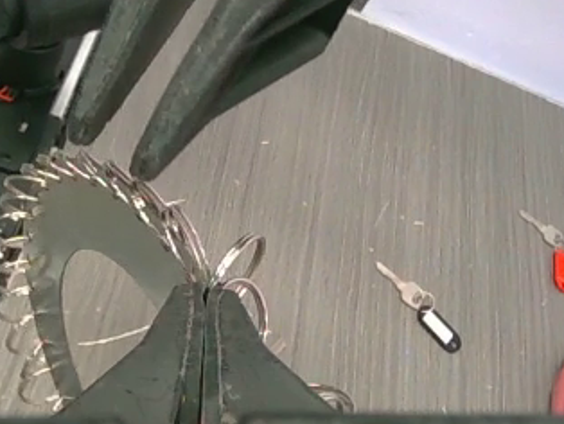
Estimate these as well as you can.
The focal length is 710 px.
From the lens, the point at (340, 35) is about 77.7 cm away.
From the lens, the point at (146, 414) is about 8.1 cm away.
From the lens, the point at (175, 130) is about 15.9 cm away.
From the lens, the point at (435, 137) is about 75.9 cm away.
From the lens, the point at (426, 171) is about 72.9 cm away.
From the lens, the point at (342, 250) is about 63.8 cm away.
